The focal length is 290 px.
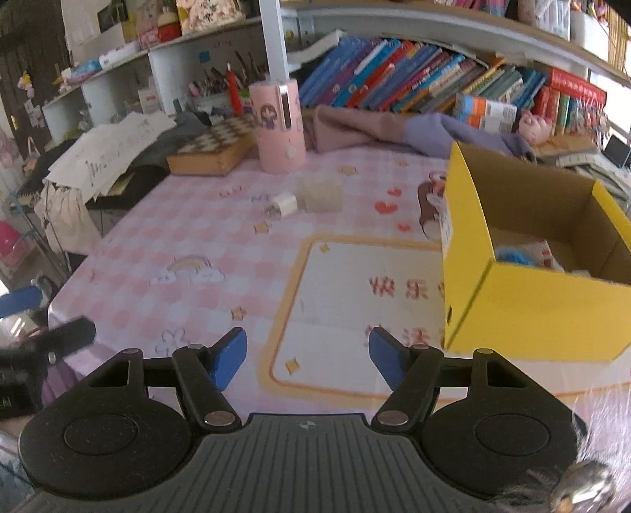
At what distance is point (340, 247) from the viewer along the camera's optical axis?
36.5cm

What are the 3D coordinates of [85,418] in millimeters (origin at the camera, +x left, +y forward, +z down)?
(50, 46, 35)

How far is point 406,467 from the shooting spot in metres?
0.04

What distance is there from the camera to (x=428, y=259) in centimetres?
33.6

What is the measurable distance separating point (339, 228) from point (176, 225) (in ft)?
0.84

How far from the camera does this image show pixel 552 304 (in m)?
0.17

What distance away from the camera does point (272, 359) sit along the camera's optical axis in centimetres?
26.4

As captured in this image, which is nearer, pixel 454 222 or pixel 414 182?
pixel 454 222

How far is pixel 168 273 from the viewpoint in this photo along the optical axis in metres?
0.36

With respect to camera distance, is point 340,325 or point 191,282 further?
point 191,282

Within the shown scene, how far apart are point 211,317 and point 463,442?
0.957ft

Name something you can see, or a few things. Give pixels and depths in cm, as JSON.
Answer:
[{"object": "box", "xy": [525, 316], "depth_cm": 18.4}]

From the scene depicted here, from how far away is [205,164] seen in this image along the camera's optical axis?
53.2cm

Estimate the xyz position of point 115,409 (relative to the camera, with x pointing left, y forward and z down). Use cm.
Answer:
(4.4, 5.2, 3.4)

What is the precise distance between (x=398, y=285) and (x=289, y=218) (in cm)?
18.5

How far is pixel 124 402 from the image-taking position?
0.181 ft

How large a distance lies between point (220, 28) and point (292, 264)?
0.65m

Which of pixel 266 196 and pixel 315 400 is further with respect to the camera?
pixel 266 196
